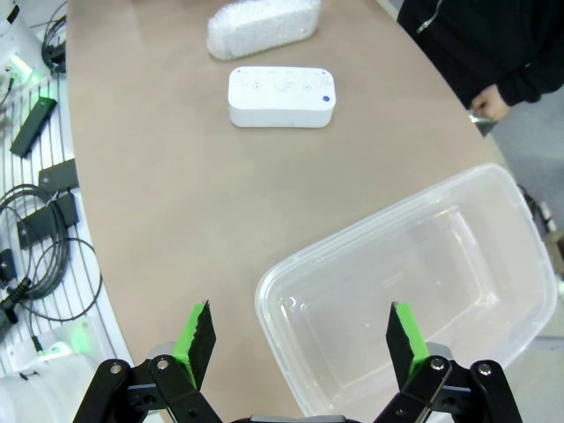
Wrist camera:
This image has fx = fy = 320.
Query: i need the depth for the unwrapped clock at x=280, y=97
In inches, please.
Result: Along the camera's viewing axis, the unwrapped clock at x=280, y=97 is 15.0 in out.
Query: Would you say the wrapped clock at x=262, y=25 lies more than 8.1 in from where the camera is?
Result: yes
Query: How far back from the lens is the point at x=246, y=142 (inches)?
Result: The camera is separated from the point at x=246, y=142 by 16.2 in.
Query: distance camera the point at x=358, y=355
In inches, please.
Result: Seen from the camera, the point at x=358, y=355 lies at a depth of 13.9 in.
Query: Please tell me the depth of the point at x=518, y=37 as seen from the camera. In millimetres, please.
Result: Seen from the camera, the point at x=518, y=37 lies at a depth of 418 mm.
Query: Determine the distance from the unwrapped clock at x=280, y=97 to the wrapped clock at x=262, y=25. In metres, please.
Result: Measured in 3D, the distance from the unwrapped clock at x=280, y=97 to the wrapped clock at x=262, y=25 is 0.125 m.
